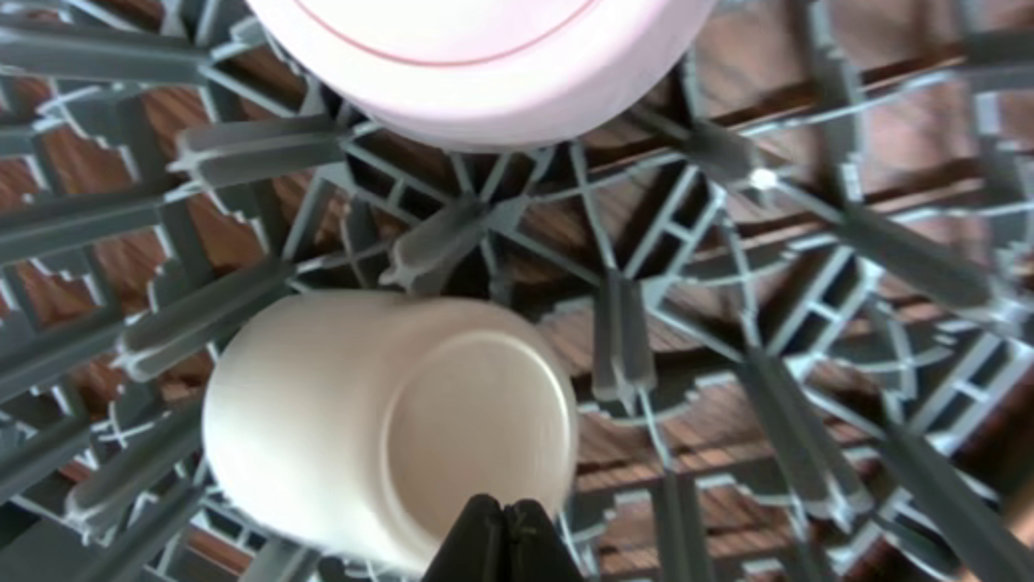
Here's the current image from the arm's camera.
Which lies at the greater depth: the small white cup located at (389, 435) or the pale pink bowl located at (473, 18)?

The small white cup is farther.

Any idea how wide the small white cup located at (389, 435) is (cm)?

That'd be about 6.5 cm.

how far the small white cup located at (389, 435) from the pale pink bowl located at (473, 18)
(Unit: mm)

Close to 86 mm.

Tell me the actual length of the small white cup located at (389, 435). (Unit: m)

around 0.099 m

